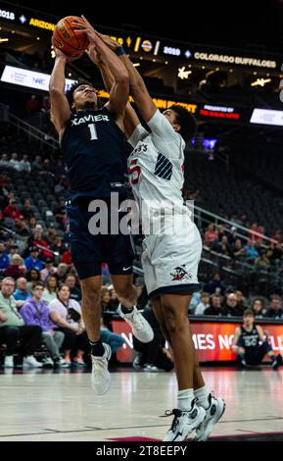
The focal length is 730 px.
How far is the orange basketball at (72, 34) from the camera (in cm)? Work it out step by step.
Endpoints: (70, 16), (71, 58)
Actual span: about 31.6 cm
Apparent span = sqrt((71 - 70)^2 + (58 - 16)^2) = 42 px
Depth = focal length * actual span / apparent span = 730 * 31.6 / 42 = 549.2 cm
